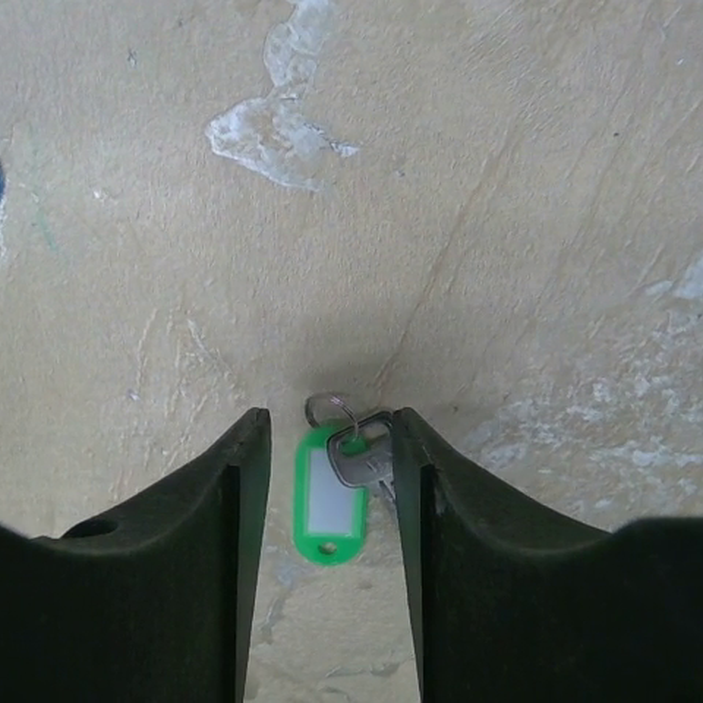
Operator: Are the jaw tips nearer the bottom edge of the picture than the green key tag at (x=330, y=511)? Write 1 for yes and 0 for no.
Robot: 0
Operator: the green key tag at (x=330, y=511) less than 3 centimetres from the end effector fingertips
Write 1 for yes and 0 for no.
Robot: 0
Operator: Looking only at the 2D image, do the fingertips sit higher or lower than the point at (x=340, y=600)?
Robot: higher
